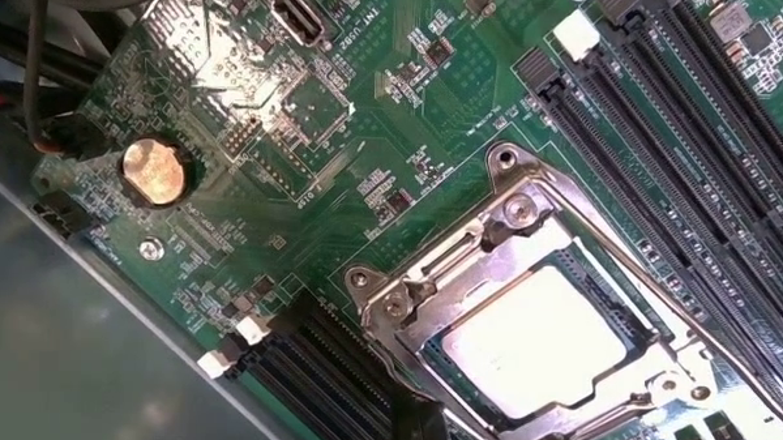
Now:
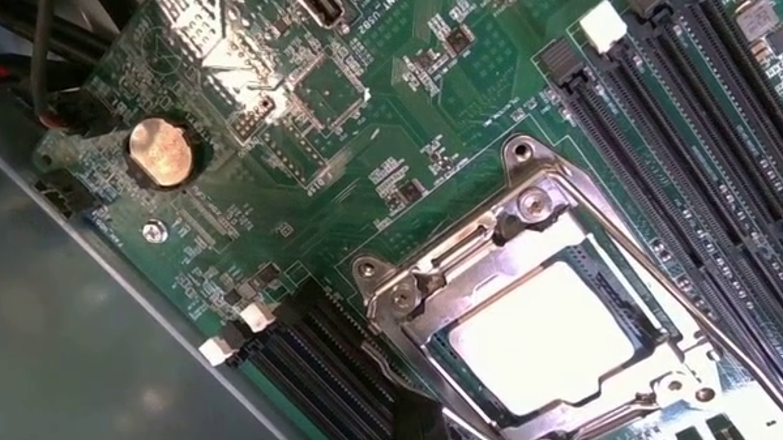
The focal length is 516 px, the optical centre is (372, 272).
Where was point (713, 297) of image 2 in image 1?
[702, 295]
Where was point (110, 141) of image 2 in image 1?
[105, 163]
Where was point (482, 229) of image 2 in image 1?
[469, 236]
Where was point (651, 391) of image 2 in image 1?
[646, 391]
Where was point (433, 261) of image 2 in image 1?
[423, 269]
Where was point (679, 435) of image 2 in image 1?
[677, 434]
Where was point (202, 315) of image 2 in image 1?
[201, 329]
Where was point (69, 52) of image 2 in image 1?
[63, 78]
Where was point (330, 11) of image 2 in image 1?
[310, 29]
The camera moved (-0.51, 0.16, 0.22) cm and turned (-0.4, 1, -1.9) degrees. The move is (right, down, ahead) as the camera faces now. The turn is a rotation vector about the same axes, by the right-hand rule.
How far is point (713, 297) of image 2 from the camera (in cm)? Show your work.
Match in image 1: (702, 295)
Lens distortion: small
Corrected for the turn = (702, 295) rotated by (0.4, -1, 1.9) degrees = (688, 302)
Disparity in x = 688 - 713 = -25 px
Pixels from centre = 688 - 372 = 316 px
Depth = (focal length * move right - pixels from centre * move ahead) / disparity = (516 * (-0.51) - 316 * 0.22) / (-25) = (-263.16 - 69.52) / (-25) = -332.68 / (-25) = 13.3 cm
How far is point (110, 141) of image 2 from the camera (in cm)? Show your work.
Match in image 1: (105, 163)
Lens distortion: small
Corrected for the turn = (105, 163) rotated by (0.4, -1, 1.9) degrees = (97, 149)
Disparity in x = 97 - 110 = -13 px
Pixels from centre = 97 - 372 = -275 px
Depth = (focal length * move right - pixels from centre * move ahead) / disparity = (516 * (-0.51) - (-275) * 0.22) / (-13) = (-263.16 - (-60.5)) / (-13) = -202.66 / (-13) = 15.6 cm
